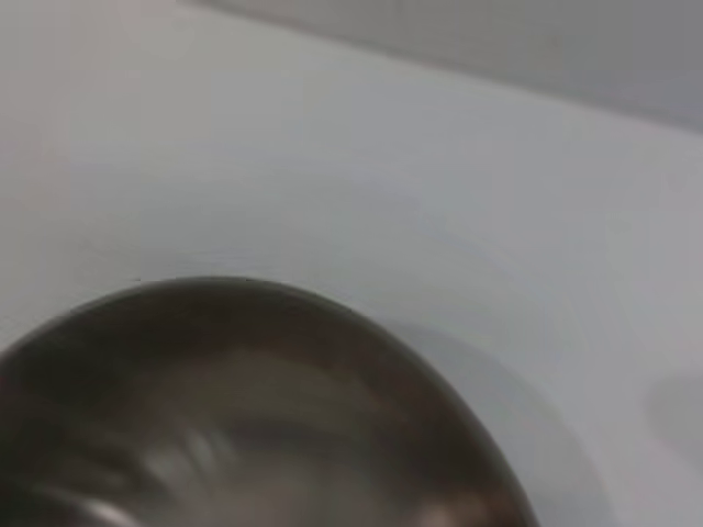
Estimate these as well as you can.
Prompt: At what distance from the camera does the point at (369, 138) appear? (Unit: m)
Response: 0.377 metres

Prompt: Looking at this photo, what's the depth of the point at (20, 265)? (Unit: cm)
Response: 35.1 centimetres

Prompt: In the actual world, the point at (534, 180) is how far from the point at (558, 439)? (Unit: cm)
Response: 14.0 centimetres

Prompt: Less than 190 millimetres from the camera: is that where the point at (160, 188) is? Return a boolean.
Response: false

